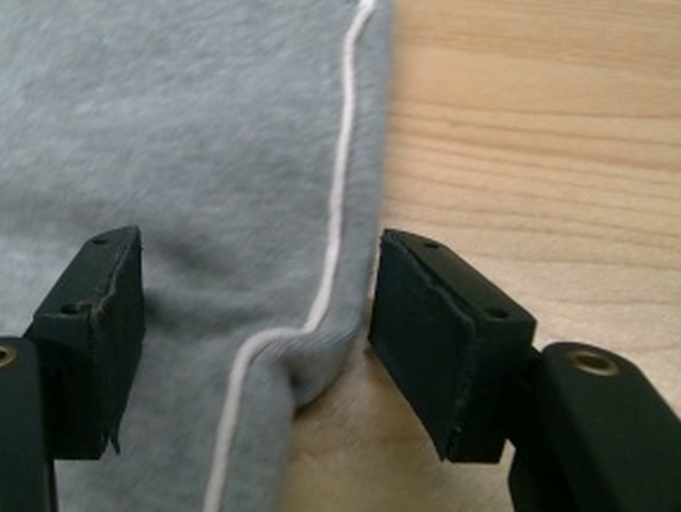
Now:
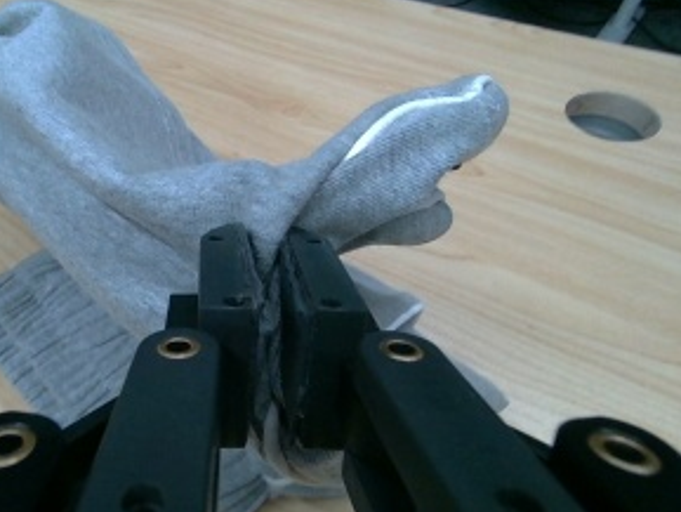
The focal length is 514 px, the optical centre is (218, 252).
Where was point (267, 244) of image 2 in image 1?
moved
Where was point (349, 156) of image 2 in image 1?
moved
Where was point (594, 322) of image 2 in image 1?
[554, 86]
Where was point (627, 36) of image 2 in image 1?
out of view
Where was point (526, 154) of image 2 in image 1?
out of view
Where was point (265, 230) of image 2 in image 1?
moved
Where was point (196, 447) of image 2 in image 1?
on the gripper
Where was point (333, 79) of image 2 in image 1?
out of view
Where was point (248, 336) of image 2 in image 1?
on the gripper
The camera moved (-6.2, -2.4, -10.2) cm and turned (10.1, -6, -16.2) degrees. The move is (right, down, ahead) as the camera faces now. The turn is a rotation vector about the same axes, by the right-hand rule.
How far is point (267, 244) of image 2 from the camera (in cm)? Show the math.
Match in image 1: it moved, so can't triangulate
Depth by eye ~ 10.0 cm
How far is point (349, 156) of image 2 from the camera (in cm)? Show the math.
Match in image 1: it moved, so can't triangulate
Depth by eye ~ 10.2 cm
